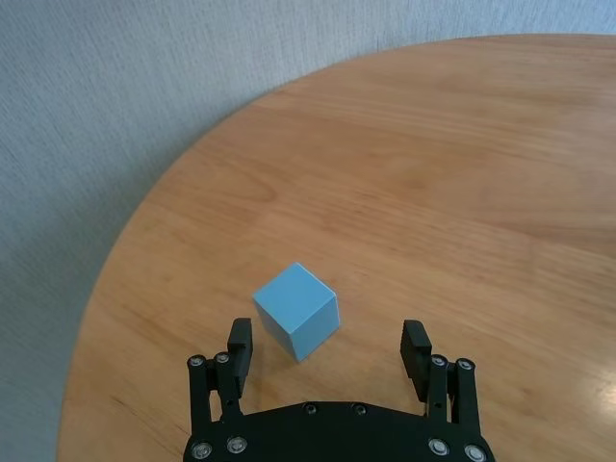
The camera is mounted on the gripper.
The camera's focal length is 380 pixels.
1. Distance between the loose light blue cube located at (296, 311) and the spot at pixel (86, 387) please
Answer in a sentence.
The distance is about 12.0 cm.
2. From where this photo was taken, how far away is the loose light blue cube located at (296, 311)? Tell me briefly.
Roughly 17.5 cm from the viewpoint.
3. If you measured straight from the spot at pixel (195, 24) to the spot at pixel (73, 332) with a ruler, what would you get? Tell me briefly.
Estimated: 37.1 cm.
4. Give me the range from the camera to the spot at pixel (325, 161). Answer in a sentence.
That's 30.0 cm.
